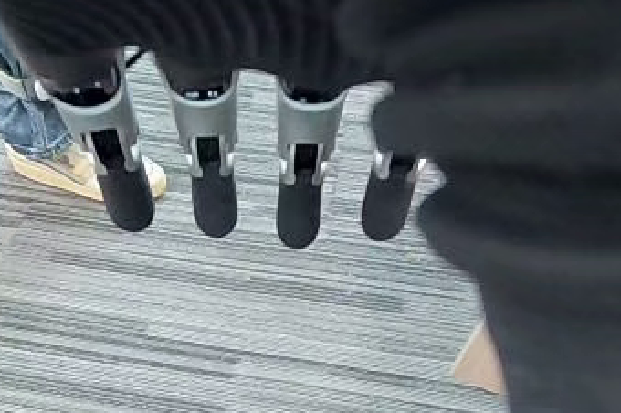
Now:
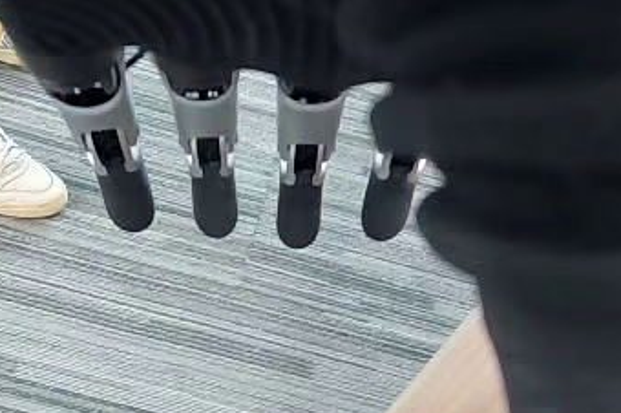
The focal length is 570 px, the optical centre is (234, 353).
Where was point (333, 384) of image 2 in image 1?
[424, 316]
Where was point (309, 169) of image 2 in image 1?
on the gripper
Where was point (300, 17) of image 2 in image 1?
on the gripper
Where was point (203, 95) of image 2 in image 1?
on the gripper
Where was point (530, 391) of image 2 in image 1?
on the gripper
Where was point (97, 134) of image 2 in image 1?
on the gripper
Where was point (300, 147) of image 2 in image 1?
on the gripper
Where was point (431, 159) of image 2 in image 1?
on the gripper
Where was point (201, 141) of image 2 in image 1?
on the gripper
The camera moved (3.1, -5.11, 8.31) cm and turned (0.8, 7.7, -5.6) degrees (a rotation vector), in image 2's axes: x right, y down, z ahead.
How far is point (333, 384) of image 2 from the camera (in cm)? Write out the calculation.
Match in image 1: (424, 316)
Lens distortion: small
With the camera's turn undone = (424, 316) rotated by (-0.8, -7.7, 5.6) degrees = (344, 340)
Parallax in y = 340 - 384 = -44 px
Pixels from centre = 340 - 353 = -13 px
Depth = (focal length · move down - pixels from centre · move ahead) / parallax = (570 · (-5.11) - (-13) · 8.31) / (-44) = (-2912.7 - (-108.03)) / (-44) = -2804.67 / (-44) = 63.7 cm
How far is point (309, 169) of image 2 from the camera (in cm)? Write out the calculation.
Match in image 1: it moves with the camera, so can't triangulate
Depth ≈ 16.4 cm
